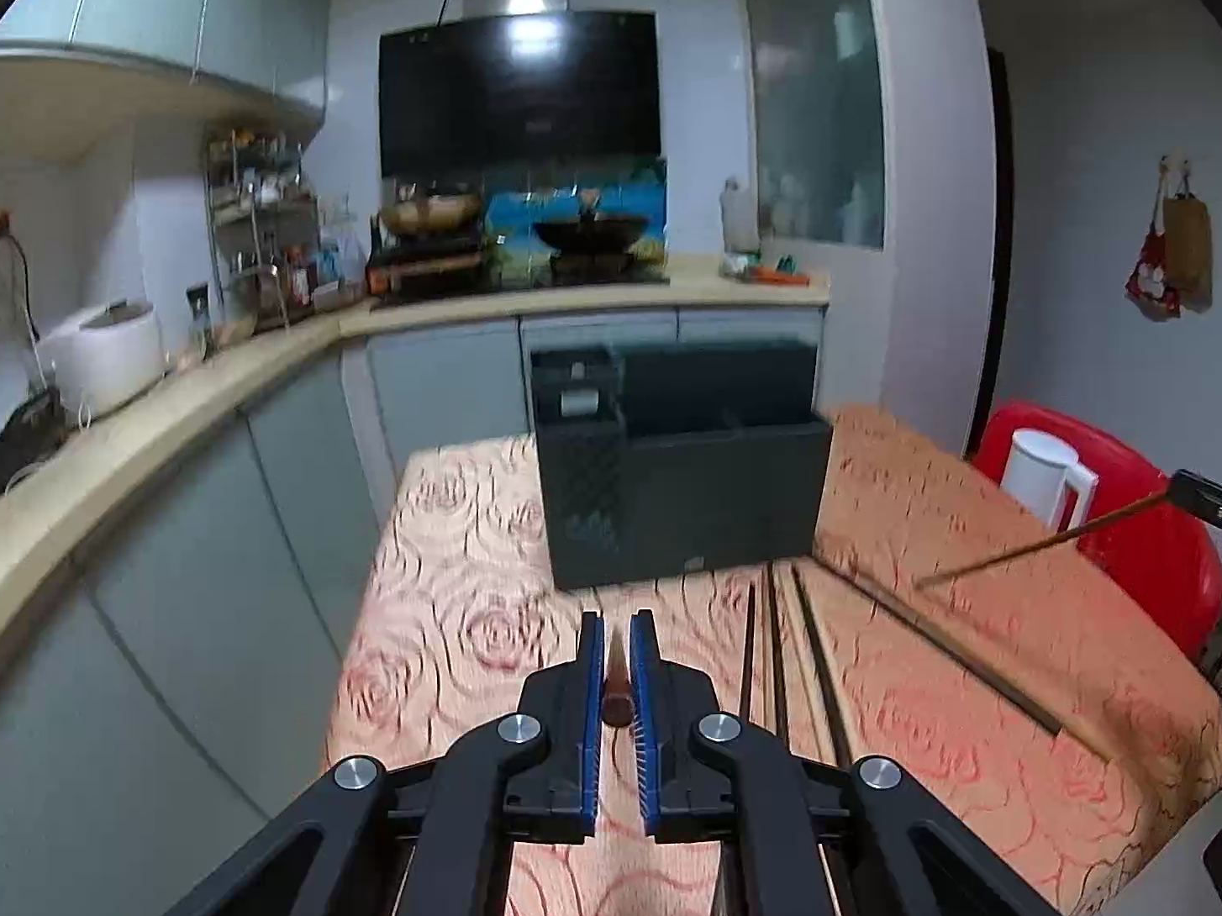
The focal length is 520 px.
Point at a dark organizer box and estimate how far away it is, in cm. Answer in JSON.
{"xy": [677, 458], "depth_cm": 33.5}
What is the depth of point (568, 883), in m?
0.192
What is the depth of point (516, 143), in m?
1.250
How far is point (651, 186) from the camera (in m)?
1.457
